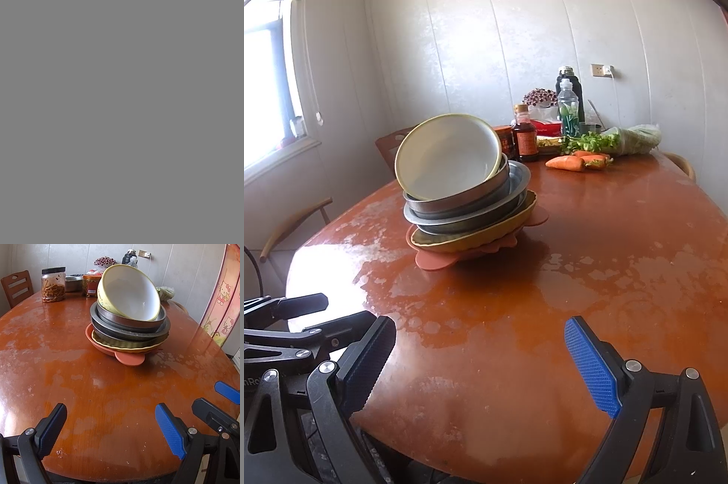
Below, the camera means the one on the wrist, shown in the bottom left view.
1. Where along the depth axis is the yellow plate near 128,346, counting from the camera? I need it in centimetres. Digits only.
19
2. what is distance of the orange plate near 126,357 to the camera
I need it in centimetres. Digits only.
19
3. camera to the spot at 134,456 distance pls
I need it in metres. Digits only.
0.12
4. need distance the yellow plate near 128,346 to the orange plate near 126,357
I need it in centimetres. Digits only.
2
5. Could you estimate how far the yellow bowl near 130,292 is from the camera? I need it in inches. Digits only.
8
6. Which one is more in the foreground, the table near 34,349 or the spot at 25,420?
spot at 25,420
